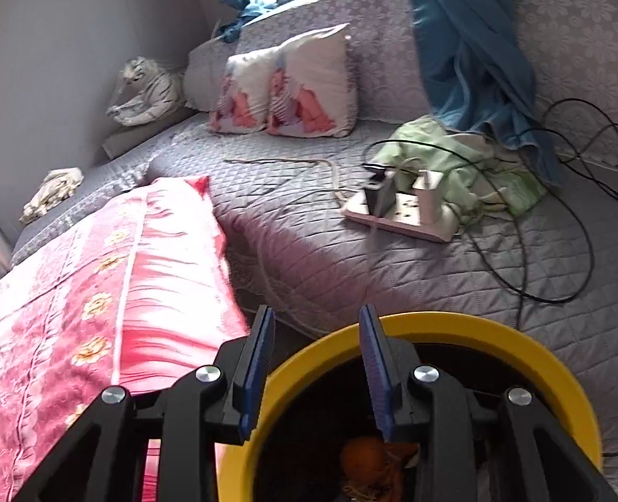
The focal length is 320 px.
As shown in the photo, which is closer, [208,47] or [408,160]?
[408,160]

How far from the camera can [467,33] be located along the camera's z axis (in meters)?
0.528

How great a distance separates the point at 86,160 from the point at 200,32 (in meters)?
1.392

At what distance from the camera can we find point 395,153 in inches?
22.76

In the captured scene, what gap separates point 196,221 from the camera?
1.872ft

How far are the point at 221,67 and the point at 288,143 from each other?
1.039 metres

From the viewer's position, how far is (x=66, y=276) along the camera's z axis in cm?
43.8

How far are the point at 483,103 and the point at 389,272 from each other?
1.387 ft

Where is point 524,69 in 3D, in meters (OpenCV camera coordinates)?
(0.445, -0.367, 0.468)

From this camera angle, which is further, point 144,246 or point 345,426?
point 144,246

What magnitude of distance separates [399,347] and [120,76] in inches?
94.37

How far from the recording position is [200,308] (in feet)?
1.264

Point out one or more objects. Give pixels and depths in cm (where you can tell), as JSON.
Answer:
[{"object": "grey quilted corner sofa", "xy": [474, 310]}, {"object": "yellow-rimmed black bin", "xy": [422, 325], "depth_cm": 24.7}, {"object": "power strip", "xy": [401, 211], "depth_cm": 49.9}, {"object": "green cloth", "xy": [453, 159], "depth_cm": 50.0}, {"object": "orange wrapper", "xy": [365, 458]}]

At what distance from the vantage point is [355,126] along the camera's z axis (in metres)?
0.971

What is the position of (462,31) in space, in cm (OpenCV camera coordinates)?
(34.7, -49.4, 53.8)

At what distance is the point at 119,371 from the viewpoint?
25.5 centimetres

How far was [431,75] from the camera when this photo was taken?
0.657 m

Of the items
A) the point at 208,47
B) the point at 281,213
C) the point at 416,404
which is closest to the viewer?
the point at 416,404
